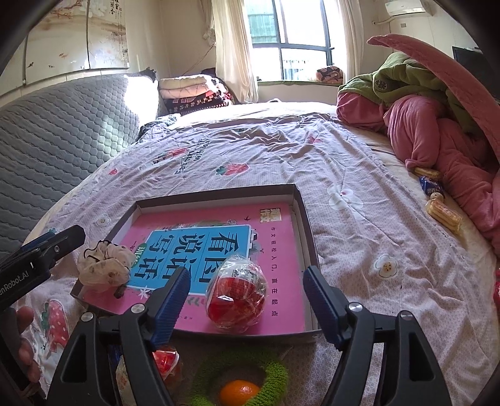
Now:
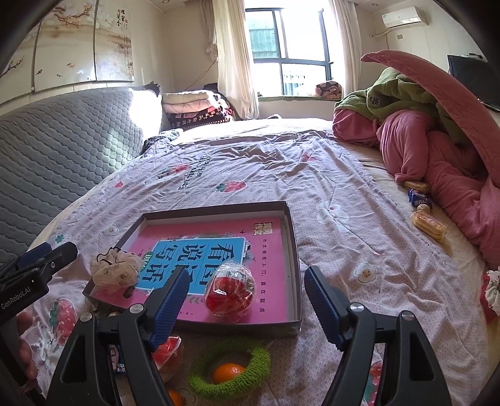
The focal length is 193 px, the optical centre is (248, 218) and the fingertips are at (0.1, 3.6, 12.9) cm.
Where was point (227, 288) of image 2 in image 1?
[234, 292]
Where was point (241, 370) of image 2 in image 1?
[253, 390]
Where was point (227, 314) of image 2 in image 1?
[235, 324]
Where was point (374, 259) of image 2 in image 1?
[394, 250]
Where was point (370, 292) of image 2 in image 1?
[392, 289]
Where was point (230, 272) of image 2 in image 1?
[237, 271]
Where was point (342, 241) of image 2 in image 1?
[359, 230]
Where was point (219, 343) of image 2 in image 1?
[224, 356]
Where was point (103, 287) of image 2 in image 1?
[91, 288]
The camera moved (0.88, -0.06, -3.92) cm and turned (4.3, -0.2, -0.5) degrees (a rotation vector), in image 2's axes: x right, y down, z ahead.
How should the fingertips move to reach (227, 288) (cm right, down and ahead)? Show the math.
In image 1: (234, 292)
Lens distortion: small
With the camera's turn undone = (234, 292) rotated by (-4.3, 0.2, 0.5) degrees = (234, 309)
Parallax in y = 309 − 288 = 21 px
Pixels from centre = 309 − 218 = 91 px
Depth = (focal length × move down − pixels from centre × move ahead) / parallax = (193 × (-0.06) − 91 × (-3.92)) / 21 = (-11.58 − (-356.72)) / 21 = 345.14 / 21 = 16.4 cm
Right of the camera ≈ -1.9 cm
Down from the camera ≈ 6.2 cm
Offset = (right, down, depth) − fingertips = (-1.9, 6.2, 16.4) − (0.1, 3.6, 12.9) = (-2.0, 2.6, 3.5) cm
Would the fingertips close on that exact spot? no
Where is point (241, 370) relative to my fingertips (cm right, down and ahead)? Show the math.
In image 1: (253, 390)
Lens distortion: too large to triangulate
Estimated depth ≈ 12.5 cm
Right of the camera ≈ -0.6 cm
Down from the camera ≈ 12.8 cm
Offset = (right, down, depth) − fingertips = (-0.6, 12.8, 12.5) − (0.1, 3.6, 12.9) = (-0.7, 9.2, -0.4) cm
Would the fingertips close on that exact spot? no
